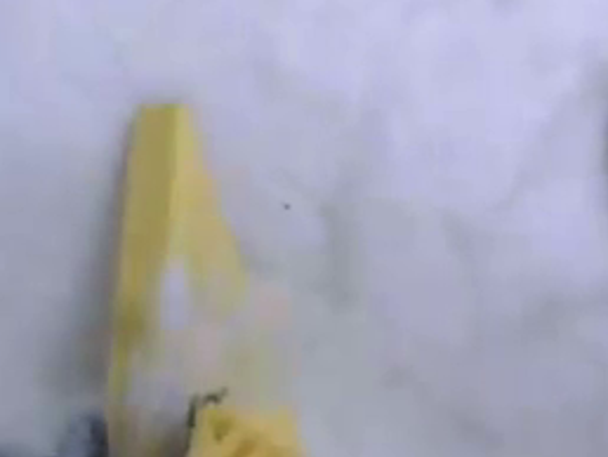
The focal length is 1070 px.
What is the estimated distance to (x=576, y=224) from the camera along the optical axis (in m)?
0.14

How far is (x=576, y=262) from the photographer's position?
13.9 centimetres

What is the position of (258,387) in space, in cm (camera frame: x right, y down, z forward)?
(-0.6, 2.0, 13.7)

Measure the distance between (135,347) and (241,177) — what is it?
2.6 centimetres

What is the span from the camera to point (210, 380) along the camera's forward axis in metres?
0.13

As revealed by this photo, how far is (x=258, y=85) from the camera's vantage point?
0.13 meters

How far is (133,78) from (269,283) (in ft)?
0.10

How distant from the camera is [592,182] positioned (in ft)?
0.44

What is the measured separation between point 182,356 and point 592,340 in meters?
0.05

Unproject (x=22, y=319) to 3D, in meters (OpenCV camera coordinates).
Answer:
(-0.036, 0.012, 0.134)

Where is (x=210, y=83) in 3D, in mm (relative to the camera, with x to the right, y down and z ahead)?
(-11, -17, 126)

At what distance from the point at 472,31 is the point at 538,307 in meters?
0.04

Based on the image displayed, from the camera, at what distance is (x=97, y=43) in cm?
12.3

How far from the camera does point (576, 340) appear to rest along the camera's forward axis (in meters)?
0.14

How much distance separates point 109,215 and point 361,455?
4.7 centimetres

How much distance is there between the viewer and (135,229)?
123 mm

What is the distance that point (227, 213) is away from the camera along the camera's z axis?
0.13m
